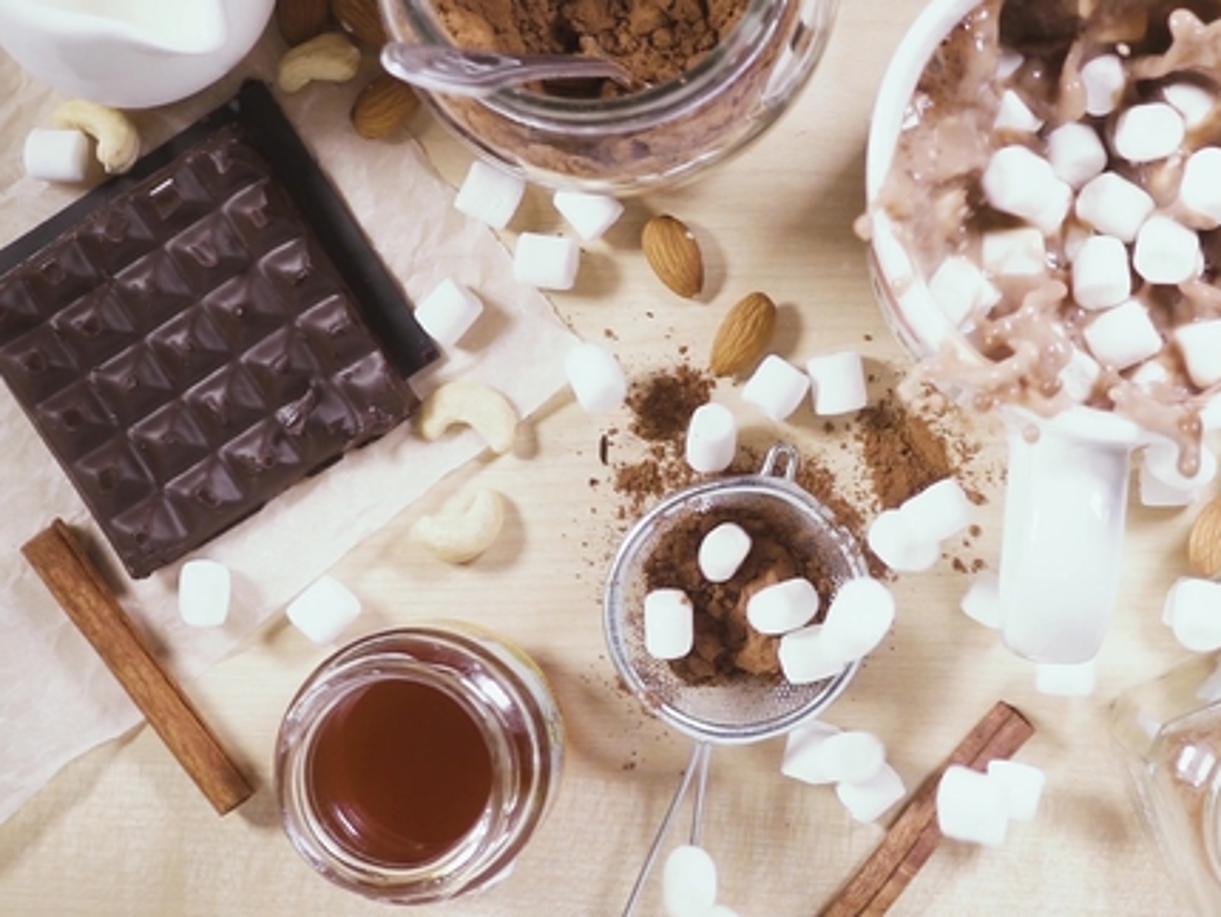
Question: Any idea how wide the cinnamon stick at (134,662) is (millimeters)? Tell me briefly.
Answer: 10 millimetres

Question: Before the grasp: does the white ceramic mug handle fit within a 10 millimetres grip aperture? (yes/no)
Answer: no

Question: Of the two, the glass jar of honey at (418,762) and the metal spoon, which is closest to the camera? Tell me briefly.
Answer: The metal spoon is in front.

